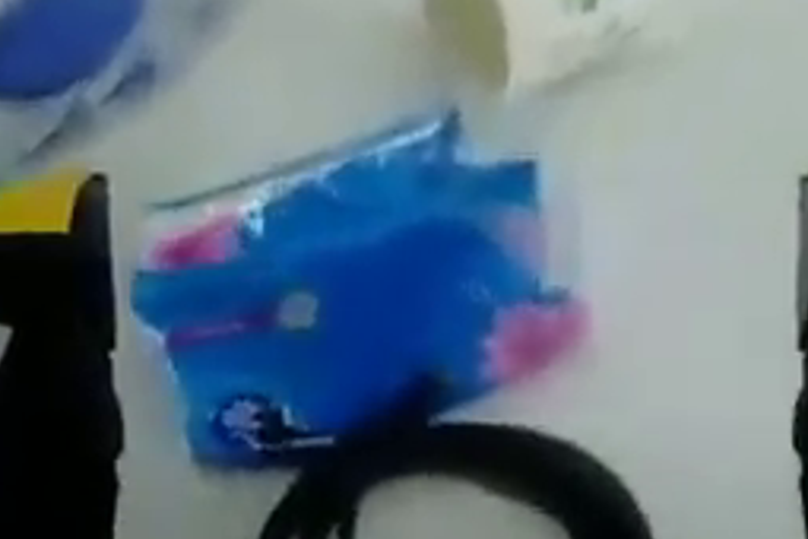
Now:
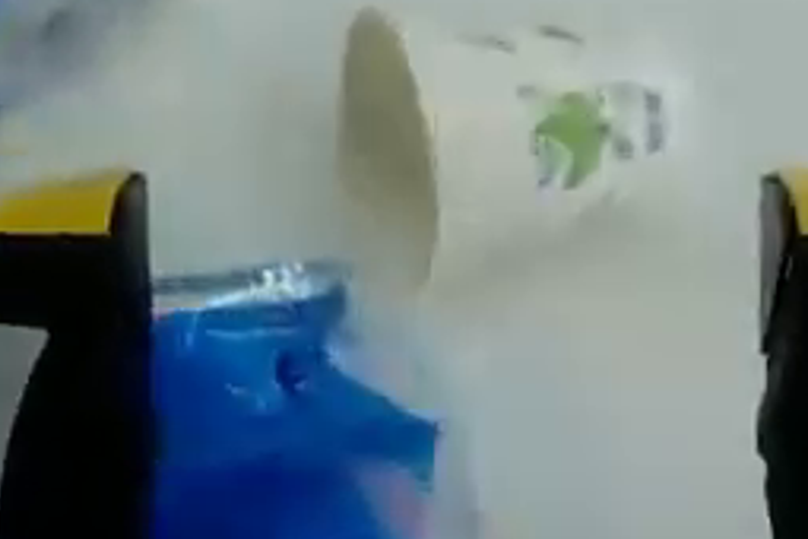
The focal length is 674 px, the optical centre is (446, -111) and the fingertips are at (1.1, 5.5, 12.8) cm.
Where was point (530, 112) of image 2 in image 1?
out of view
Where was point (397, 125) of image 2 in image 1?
out of view
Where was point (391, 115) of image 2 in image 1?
out of view
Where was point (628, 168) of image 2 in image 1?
out of view
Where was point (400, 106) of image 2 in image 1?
out of view
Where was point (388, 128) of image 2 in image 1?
out of view
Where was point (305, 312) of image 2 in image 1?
[435, 139]
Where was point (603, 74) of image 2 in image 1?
out of view
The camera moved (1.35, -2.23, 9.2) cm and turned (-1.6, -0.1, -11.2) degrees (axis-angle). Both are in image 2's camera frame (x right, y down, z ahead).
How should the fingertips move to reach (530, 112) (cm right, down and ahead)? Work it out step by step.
In image 1: out of view, so can't triangulate
Depth ≈ 13.9 cm
Right of the camera ≈ 1.8 cm
Down from the camera ≈ 4.8 cm
From the fingertips = (right, down, depth) − fingertips = (1.8, 4.8, 13.9) − (1.1, 5.5, 12.8) = (0.7, -0.7, 1.1) cm
Between the fingers? maybe
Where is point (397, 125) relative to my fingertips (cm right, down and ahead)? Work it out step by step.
In image 1: out of view, so can't triangulate
Depth ≈ 14.0 cm
Right of the camera ≈ -1.1 cm
Down from the camera ≈ 5.1 cm
From the fingertips = (right, down, depth) − fingertips = (-1.1, 5.1, 14.0) − (1.1, 5.5, 12.8) = (-2.2, -0.4, 1.2) cm
Between the fingers? maybe
